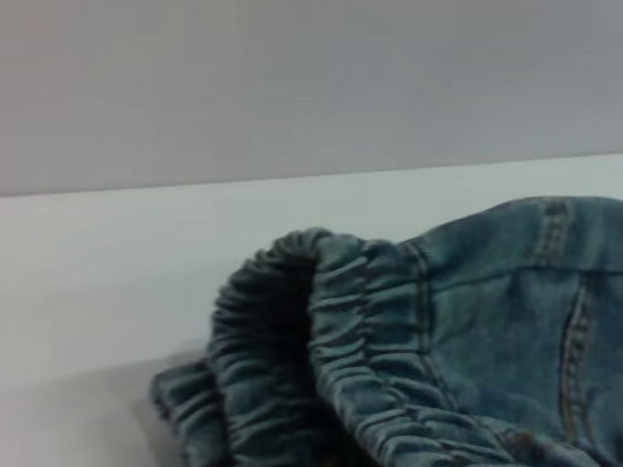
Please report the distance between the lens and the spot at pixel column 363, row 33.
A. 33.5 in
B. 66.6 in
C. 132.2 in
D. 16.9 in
D
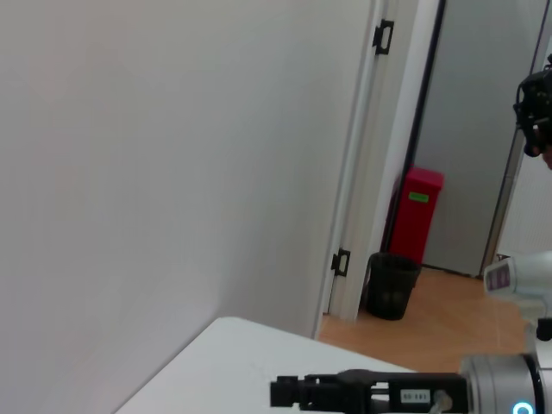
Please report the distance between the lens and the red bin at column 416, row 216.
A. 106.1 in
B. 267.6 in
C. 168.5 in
A
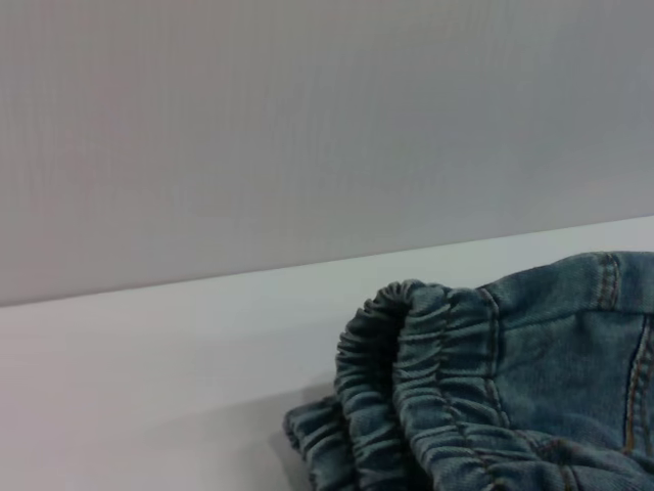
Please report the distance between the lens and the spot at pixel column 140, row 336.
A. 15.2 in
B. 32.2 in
A
